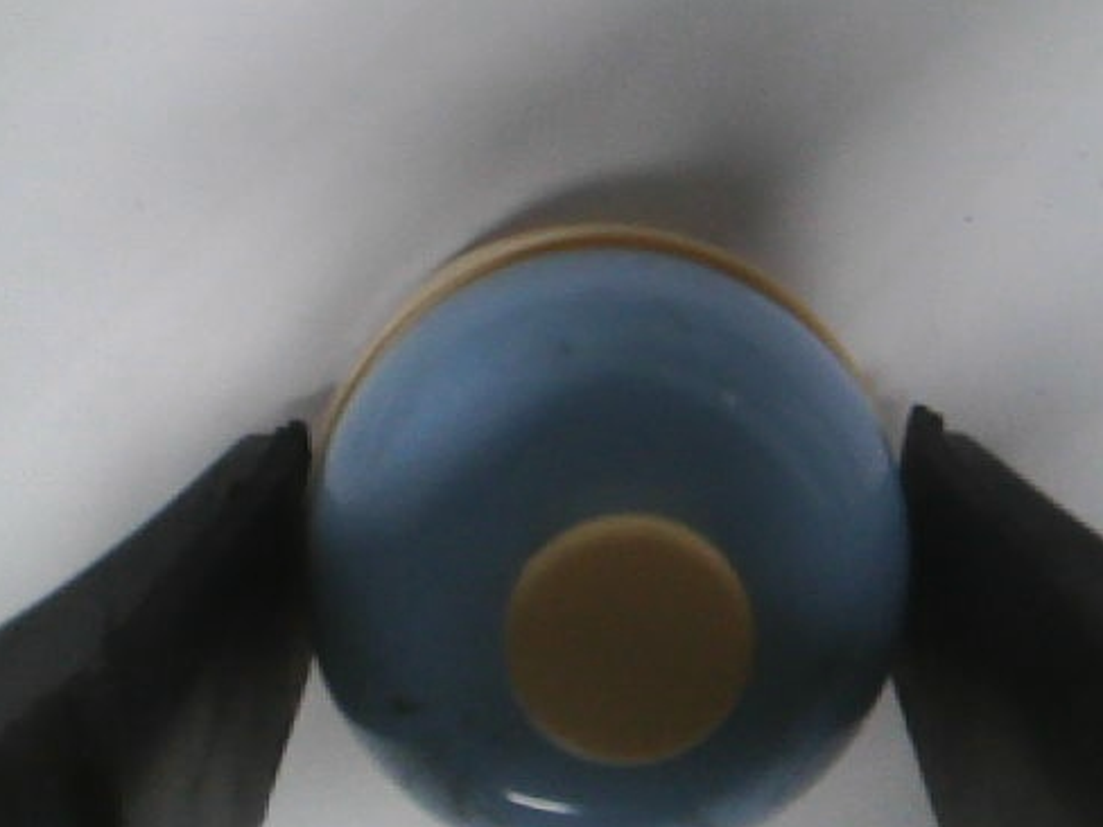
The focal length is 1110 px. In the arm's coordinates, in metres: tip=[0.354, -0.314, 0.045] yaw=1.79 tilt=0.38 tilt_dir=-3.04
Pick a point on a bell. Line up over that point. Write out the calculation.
Bell: at (557, 416)
Where the gripper would land: (598, 576)
Error right in the picture ≈ -0.007 m
Error up in the picture ≈ 0.020 m
Picture right, in the arm's axes = (cos(yaw), sin(yaw)) = (cos(1.79), sin(1.79)) = (-0.217, 0.976)
Picture up, in the arm's axes = (-sin(yaw), cos(yaw)) = (-0.976, -0.217)
Move = error right * picture right + error up * picture up = -0.007 * (-0.217, 0.976) + 0.020 * (-0.976, -0.217) = (-0.018, -0.011) m
New position = tip + move = (0.354, -0.314) + (-0.018, -0.011) = (0.336, -0.325) m
Distance to move = sqrt((-0.018)^2 + (-0.011)^2) = 0.021 m
Lined up to begin with (within 0.02 m)? 0.021 >= 0.02, so no
